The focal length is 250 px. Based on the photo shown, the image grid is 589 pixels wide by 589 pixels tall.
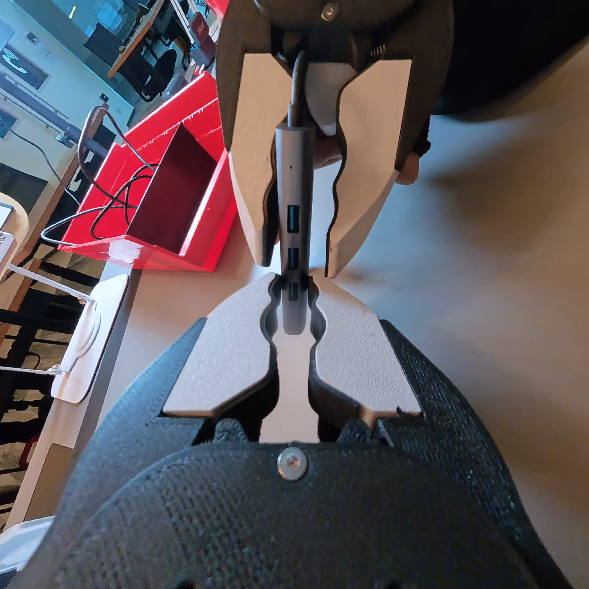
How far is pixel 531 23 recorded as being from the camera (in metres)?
0.17

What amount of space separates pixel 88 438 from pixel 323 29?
48.5cm

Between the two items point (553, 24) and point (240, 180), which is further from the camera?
point (553, 24)

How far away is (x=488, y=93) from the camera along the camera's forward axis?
17.7 cm

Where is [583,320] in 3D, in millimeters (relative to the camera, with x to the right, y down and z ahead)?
(143, 13, 122)

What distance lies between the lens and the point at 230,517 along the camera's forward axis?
0.140 ft

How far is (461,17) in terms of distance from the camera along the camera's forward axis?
19.0cm

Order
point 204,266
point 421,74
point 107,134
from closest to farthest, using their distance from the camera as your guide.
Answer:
point 421,74, point 204,266, point 107,134

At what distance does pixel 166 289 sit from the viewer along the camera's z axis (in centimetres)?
36.5

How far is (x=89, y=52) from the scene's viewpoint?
14.550 feet

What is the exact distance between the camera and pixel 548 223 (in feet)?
0.47

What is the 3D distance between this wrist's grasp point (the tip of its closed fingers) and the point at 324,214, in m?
0.12

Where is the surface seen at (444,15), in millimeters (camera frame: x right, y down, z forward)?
(57, -106, 94)

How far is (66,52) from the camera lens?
4.32 m

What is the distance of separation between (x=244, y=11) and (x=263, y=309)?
127 millimetres

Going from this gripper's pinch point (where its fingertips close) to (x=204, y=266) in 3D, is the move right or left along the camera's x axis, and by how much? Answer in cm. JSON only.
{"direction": "left", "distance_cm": 10.3}

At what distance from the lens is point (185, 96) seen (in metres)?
0.31

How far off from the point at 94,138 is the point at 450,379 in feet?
7.59

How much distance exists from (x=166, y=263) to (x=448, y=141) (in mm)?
321

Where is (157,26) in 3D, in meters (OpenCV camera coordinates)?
(-1.265, -2.466, 2.277)

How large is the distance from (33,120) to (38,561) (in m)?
6.05

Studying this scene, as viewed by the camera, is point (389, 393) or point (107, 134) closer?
point (389, 393)

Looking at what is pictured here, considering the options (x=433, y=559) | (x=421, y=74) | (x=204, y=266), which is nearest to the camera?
(x=433, y=559)

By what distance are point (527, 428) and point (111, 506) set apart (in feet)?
0.55

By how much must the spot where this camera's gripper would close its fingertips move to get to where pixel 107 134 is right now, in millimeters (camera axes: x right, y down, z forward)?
(-1286, -1096, 1559)

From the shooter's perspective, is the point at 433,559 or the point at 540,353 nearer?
the point at 433,559

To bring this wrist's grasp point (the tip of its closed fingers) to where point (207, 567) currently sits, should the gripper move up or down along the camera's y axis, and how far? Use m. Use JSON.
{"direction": "down", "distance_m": 0.051}
